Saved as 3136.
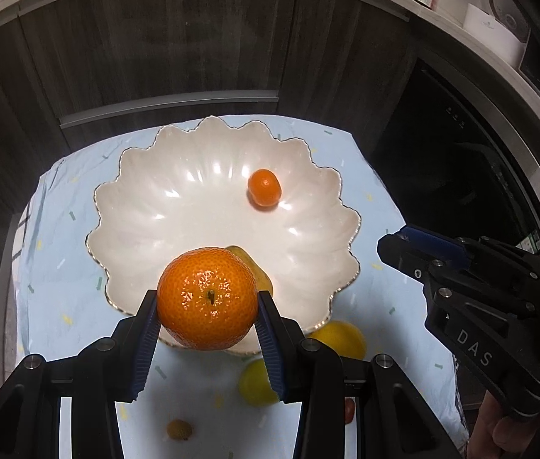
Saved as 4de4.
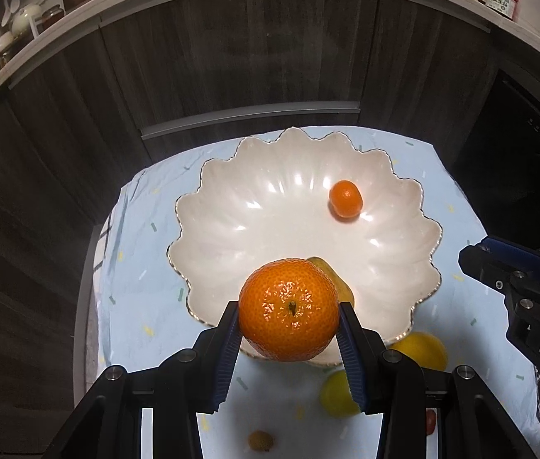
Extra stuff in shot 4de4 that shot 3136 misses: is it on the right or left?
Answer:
left
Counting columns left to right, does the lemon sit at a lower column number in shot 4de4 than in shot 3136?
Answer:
no
